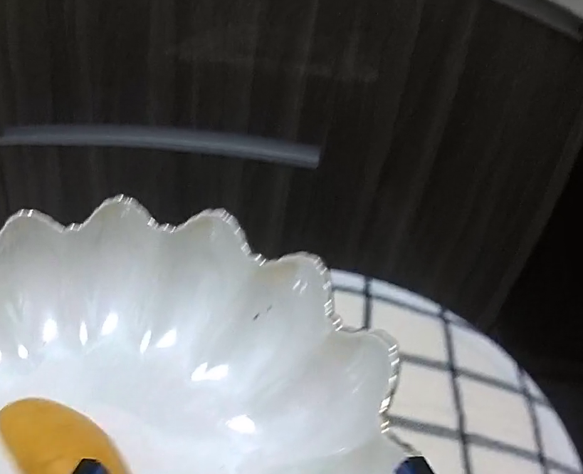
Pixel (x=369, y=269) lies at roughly 80.6 cm from the camera.
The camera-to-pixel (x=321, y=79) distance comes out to 62.6 cm.
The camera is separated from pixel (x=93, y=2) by 55.8 cm.
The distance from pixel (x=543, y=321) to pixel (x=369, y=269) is 33.2 cm.
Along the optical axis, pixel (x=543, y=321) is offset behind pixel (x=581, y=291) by 8.6 cm.
